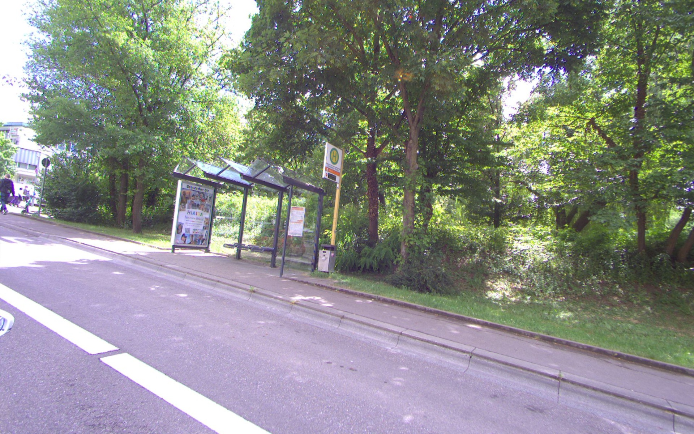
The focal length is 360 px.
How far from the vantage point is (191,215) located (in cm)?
1161

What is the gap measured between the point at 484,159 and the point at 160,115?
44.8 ft

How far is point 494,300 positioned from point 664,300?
4.23 m

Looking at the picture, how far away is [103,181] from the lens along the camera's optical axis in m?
22.2

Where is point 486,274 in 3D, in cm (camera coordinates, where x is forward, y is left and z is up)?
(1165, -451, -150)

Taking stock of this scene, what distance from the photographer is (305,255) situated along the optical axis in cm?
1340

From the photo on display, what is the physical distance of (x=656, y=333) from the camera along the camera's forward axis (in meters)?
7.08

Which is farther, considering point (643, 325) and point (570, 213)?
point (570, 213)

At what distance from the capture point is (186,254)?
11.4 meters

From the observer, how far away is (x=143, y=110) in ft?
50.6

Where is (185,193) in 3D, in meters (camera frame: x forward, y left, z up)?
(11.40, 5.19, 1.01)

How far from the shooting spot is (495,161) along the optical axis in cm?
1155

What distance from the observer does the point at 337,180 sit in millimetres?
9907

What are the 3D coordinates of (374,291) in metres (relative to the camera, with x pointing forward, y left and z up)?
(8.03, -0.58, -1.40)

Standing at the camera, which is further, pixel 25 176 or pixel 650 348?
pixel 25 176

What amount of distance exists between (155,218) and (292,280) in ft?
54.9

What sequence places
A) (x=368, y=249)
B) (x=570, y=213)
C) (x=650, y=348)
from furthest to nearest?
(x=570, y=213) → (x=368, y=249) → (x=650, y=348)

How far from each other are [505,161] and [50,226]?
17.6 meters

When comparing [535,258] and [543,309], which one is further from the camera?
[535,258]

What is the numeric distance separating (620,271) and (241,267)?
11.1 m

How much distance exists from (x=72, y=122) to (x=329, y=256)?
35.6 ft

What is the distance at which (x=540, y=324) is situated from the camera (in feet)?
22.4

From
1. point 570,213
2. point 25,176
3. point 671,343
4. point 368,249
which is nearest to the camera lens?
point 671,343
